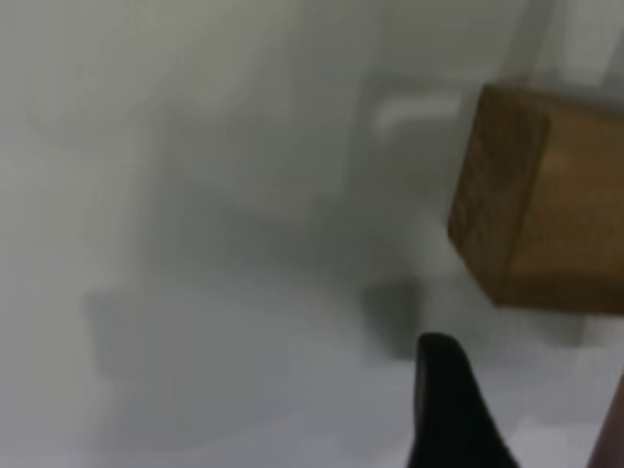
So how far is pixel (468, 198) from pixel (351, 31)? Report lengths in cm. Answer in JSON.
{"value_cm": 4.6}

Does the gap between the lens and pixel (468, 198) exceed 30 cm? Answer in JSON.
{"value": false}

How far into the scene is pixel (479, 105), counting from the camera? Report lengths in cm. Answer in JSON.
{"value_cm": 13.7}

